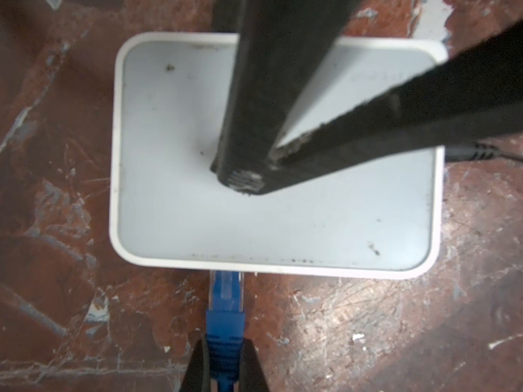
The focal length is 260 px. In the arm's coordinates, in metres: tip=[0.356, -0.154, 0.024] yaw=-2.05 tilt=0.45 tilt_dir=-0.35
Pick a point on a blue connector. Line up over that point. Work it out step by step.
Blue connector: pixel (226, 317)
Where the gripper would land: (224, 356)
Gap right in the image ≈ 0.001 m
Gap up in the image ≈ 0.015 m
Image right, in the arm's axes = (cos(yaw), sin(yaw)) = (cos(-2.05), sin(-2.05)) = (-0.461, -0.887)
Image up, in the arm's axes = (-sin(yaw), cos(yaw)) = (0.887, -0.461)
Move = gap right × image right + gap up × image up = 0.001 × (-0.461, -0.887) + 0.015 × (0.887, -0.461) = (0.013, -0.008) m
Target = tip + move = (0.356, -0.154) + (0.013, -0.008) = (0.369, -0.162) m
Distance to move = √(0.013² + (-0.008)²) = 0.015 m
Lined up before moving (within 0.02 m)? 0.015 < 0.02, so yes
